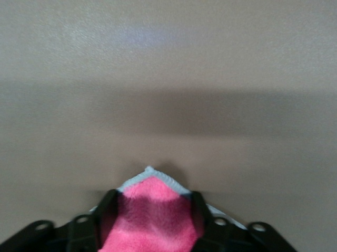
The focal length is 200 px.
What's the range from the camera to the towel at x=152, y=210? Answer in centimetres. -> Approximately 14 cm.
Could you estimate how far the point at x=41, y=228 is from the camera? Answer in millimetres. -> Approximately 104 mm.
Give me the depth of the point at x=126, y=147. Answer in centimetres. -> Roughly 14 cm.
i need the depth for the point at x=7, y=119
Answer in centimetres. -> Around 14 cm.
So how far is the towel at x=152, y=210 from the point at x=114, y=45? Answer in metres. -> Best guess: 0.11 m.
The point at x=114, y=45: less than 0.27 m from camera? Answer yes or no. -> yes
